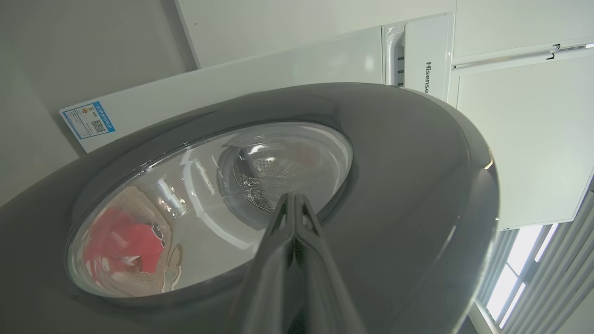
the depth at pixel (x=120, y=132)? about 43.8 centimetres
